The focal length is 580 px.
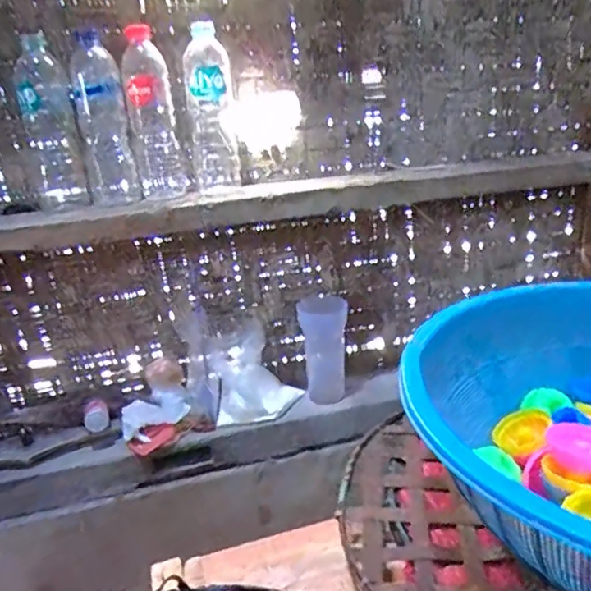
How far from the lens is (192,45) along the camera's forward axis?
0.728m

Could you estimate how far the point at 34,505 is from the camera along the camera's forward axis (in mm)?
829

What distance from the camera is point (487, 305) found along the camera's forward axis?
640 millimetres

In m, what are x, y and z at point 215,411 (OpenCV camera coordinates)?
(-0.125, 0.181, 0.902)

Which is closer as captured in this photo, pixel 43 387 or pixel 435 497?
pixel 435 497

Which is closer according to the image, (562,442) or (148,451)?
(562,442)

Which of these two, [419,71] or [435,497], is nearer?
[435,497]

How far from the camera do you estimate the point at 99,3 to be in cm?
69.5

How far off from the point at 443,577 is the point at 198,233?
1.795ft

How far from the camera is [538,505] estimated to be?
383 millimetres

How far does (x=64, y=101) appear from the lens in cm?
72.6

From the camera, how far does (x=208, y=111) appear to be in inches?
30.28

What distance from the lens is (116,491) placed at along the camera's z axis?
0.861 metres

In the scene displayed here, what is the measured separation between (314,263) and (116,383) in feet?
1.213

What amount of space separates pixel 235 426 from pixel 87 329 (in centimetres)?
26.9

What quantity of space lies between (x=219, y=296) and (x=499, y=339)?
44.5 cm

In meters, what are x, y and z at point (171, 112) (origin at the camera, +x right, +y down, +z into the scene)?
(-0.162, -0.240, 0.760)

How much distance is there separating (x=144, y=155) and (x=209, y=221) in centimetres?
12.8

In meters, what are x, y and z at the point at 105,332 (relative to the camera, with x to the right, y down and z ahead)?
(-0.291, 0.057, 0.883)

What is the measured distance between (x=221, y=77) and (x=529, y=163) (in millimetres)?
517

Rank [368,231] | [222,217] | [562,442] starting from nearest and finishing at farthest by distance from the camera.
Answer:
[562,442] < [222,217] < [368,231]

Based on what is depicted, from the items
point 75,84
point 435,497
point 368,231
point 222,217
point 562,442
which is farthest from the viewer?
point 368,231

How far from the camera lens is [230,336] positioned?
0.945 meters
